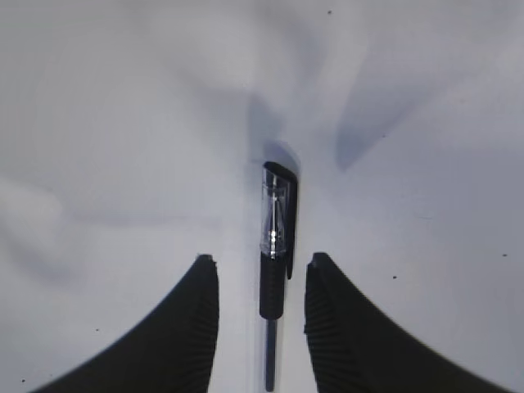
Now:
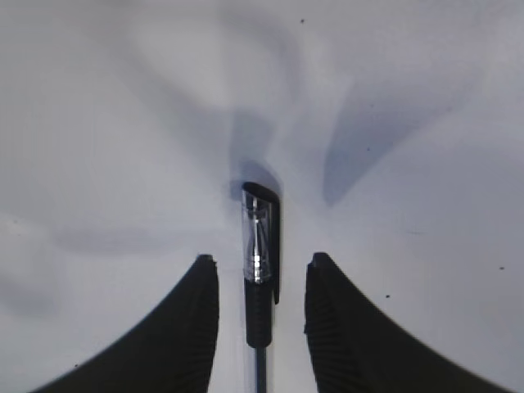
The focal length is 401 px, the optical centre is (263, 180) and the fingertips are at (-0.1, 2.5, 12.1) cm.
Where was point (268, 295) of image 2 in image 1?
[282, 270]
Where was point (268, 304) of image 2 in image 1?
[281, 278]
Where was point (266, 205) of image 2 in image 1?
[285, 184]
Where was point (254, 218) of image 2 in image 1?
[273, 196]
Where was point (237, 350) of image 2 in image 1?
[249, 322]
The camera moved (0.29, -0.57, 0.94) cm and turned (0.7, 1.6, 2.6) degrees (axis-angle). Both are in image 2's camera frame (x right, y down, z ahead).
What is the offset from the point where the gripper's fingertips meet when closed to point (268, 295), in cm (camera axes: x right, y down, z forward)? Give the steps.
Same point in image 1: (282, 270)
Lens distortion: small
With the camera's turn undone = (282, 270) rotated by (-0.7, -1.6, -2.6) degrees = (275, 274)
Disparity in y = 274 - 295 = -21 px
Pixels from centre = 274 - 180 = 94 px
Depth = (focal length * move down - pixels from centre * move ahead) / disparity = (401 * (-0.57) - 94 * 0.94) / (-21) = (-228.57 - 88.36) / (-21) = -316.93 / (-21) = 15.1 cm
Right of the camera = (x - centre x) * depth / focal length = (268 - 263) * 15.1 / 401 = 0.2 cm
Down from the camera = (y - centre y) * depth / focal length = (295 - 180) * 15.1 / 401 = 4.3 cm
From the fingertips = (right, down, depth) - fingertips = (0.2, 4.3, 15.1) - (-0.1, 2.5, 12.1) = (0.3, 1.8, 3.0) cm
Between the fingers? no
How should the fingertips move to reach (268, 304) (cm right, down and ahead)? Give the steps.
Same point in image 1: (281, 278)
Lens distortion: small
With the camera's turn undone = (281, 278) rotated by (-0.7, -1.6, -2.6) degrees = (274, 282)
Disparity in y = 282 - 304 = -22 px
Pixels from centre = 282 - 180 = 102 px
Depth = (focal length * move down - pixels from centre * move ahead) / disparity = (401 * (-0.57) - 102 * 0.94) / (-22) = (-228.57 - 95.88) / (-22) = -324.45 / (-22) = 14.7 cm
Right of the camera = (x - centre x) * depth / focal length = (268 - 263) * 14.7 / 401 = 0.2 cm
Down from the camera = (y - centre y) * depth / focal length = (304 - 180) * 14.7 / 401 = 4.5 cm
From the fingertips = (right, down, depth) - fingertips = (0.2, 4.5, 14.7) - (-0.1, 2.5, 12.1) = (0.3, 2.0, 2.6) cm
Between the fingers? no
